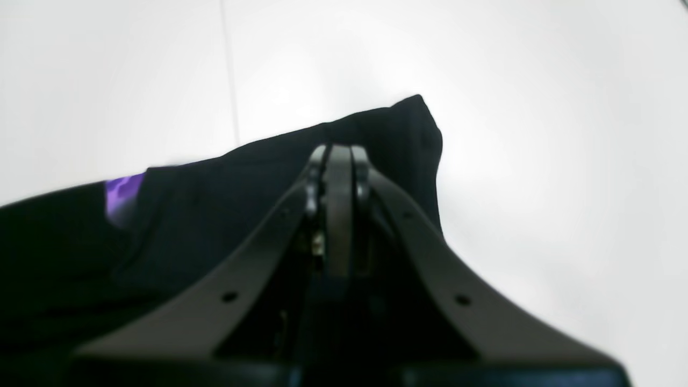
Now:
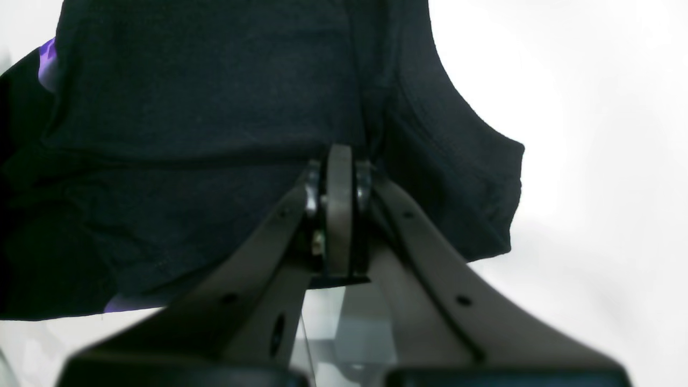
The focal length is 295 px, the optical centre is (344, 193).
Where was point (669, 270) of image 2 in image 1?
out of view
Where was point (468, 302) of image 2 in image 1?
on the gripper
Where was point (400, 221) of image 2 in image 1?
on the gripper
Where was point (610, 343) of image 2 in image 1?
out of view
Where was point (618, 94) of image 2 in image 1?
[515, 279]
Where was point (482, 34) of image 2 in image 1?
hidden
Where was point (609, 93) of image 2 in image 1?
[509, 277]
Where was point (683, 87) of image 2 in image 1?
[561, 277]
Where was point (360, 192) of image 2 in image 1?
on the gripper
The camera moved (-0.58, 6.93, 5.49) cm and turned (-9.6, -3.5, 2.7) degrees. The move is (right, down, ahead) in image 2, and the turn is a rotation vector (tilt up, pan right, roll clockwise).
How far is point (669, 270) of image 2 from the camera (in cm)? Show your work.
Match in image 1: out of view, so can't triangulate
Depth by eye ~ 14.6 cm
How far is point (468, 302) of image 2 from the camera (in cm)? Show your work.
Match in image 1: it moves with the camera, so can't triangulate
Depth by eye ~ 5.8 cm
